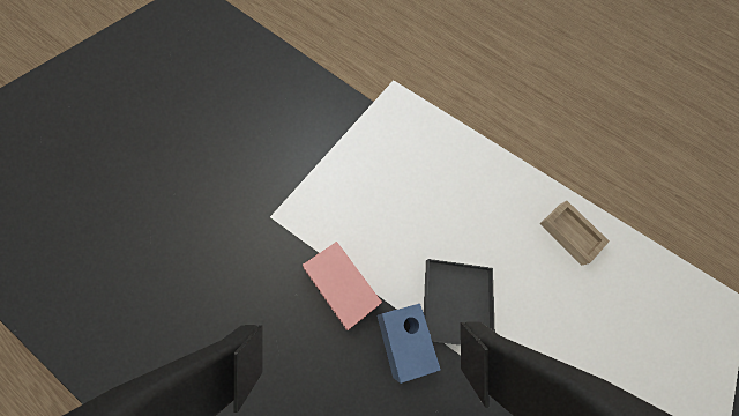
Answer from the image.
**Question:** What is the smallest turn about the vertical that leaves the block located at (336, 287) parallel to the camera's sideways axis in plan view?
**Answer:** 52 degrees.

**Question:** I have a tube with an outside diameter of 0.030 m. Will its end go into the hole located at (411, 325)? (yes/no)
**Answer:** No.

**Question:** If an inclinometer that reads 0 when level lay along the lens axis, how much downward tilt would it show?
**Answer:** 68 degrees.

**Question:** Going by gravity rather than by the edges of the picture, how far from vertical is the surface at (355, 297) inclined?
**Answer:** 90 degrees.

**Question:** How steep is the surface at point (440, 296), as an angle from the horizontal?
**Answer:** 0 degrees.

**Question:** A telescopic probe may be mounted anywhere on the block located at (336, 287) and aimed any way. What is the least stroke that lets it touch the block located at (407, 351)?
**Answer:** 0.009 m.

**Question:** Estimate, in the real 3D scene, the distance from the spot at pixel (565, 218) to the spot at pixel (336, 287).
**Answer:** 0.341 m.

